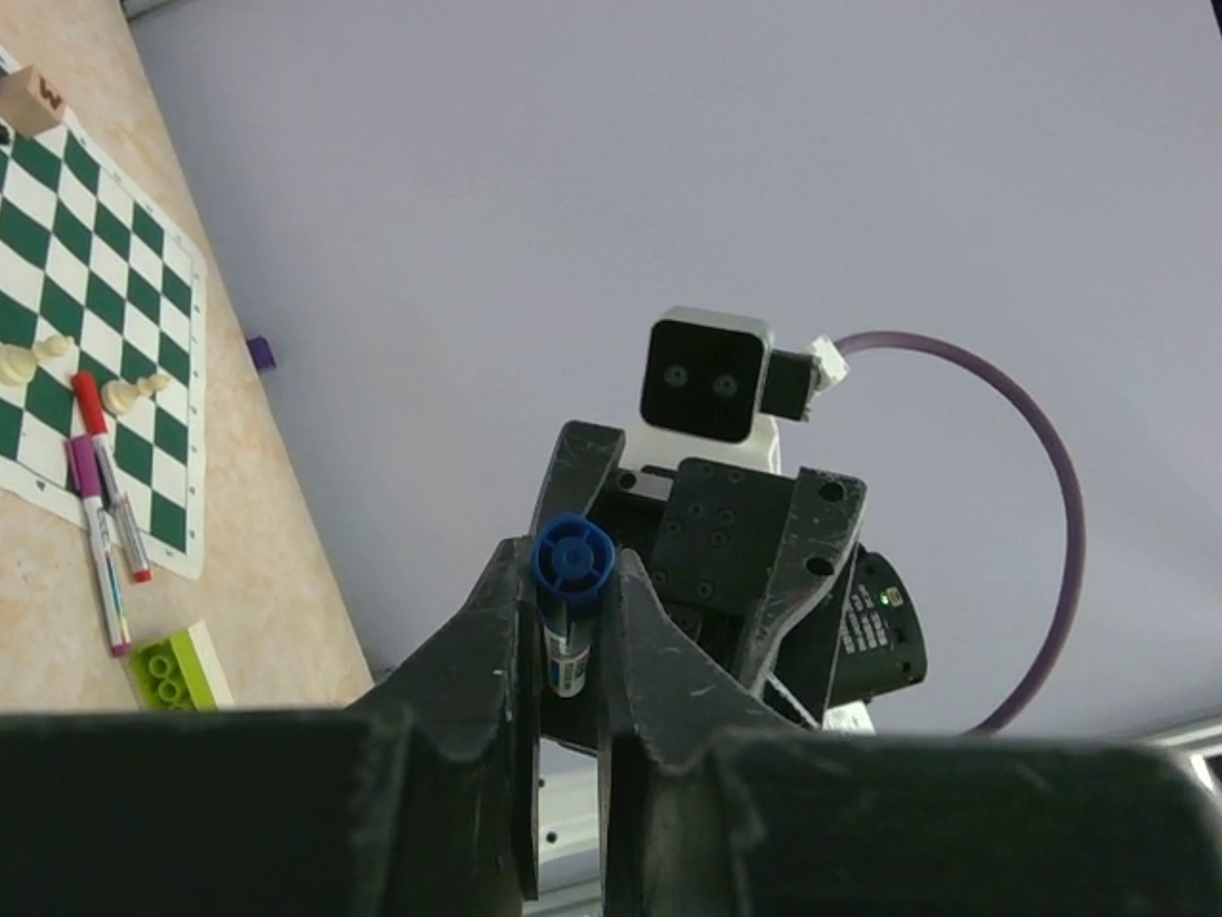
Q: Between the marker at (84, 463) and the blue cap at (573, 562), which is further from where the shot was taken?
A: The marker.
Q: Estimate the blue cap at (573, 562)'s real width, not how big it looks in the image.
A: 1.2 centimeters.
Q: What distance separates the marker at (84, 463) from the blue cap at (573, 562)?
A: 48.8 centimeters.
